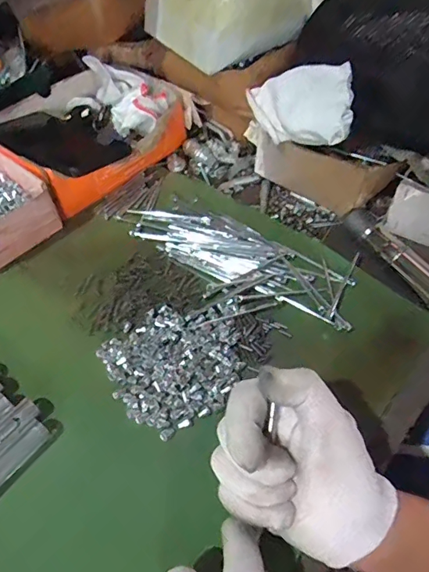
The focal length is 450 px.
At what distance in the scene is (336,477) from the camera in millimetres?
250

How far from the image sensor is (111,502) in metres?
0.37

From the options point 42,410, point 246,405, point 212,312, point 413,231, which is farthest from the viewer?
point 413,231

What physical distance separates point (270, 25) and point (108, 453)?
430 millimetres

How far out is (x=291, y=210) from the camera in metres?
0.49

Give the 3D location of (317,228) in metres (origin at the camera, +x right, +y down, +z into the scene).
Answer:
(0.108, -0.061, 0.477)

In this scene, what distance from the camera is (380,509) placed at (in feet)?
0.83

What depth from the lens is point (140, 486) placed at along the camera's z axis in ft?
1.24

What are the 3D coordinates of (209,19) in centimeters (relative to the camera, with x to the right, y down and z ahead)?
(-0.5, -25.5, 43.6)

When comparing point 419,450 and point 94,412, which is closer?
point 94,412

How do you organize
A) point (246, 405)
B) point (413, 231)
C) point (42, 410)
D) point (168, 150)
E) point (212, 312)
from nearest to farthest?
point (246, 405), point (42, 410), point (212, 312), point (413, 231), point (168, 150)

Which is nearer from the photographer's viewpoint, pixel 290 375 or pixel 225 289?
pixel 290 375

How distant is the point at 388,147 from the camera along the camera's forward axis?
0.45 metres

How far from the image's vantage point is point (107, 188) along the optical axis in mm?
485

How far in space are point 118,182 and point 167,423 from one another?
0.27m

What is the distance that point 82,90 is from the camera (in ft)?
1.84

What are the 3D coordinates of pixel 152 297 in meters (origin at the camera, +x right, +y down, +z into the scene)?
(-0.056, 0.011, 0.411)

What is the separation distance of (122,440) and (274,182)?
0.31 meters

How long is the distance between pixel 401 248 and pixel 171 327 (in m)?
0.23

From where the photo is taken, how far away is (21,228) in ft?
1.40

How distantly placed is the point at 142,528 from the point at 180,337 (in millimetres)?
156

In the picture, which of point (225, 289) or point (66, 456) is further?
point (225, 289)

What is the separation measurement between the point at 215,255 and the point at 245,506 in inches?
9.41
